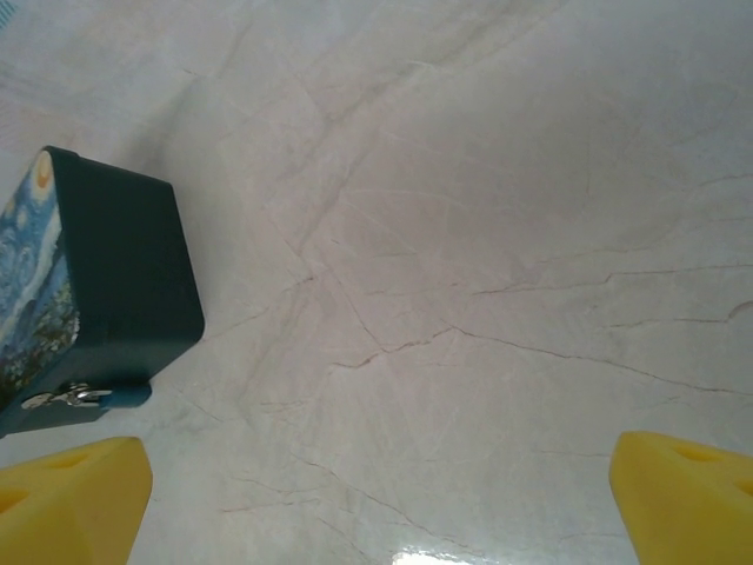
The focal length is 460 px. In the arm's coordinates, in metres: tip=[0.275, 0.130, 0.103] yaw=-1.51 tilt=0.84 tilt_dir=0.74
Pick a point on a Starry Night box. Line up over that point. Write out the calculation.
Starry Night box: at (100, 306)
Where the gripper would land: (525, 412)
Error right in the picture: about -0.199 m
Error up in the picture: about 0.048 m
Picture right, in the arm's axes = (cos(yaw), sin(yaw)) = (cos(-1.51), sin(-1.51)) = (0.061, -0.998)
Picture up, in the arm's axes = (-sin(yaw), cos(yaw)) = (0.998, 0.061)
Move = error right * picture right + error up * picture up = -0.199 * (0.061, -0.998) + 0.048 * (0.998, 0.061) = (0.036, 0.202) m
New position = tip + move = (0.275, 0.130) + (0.036, 0.202) = (0.311, 0.332) m
Length of the move = sqrt(0.036^2 + 0.202^2) = 0.205 m
Lined up before moving (within 0.02 m)? 0.205 >= 0.02, so no
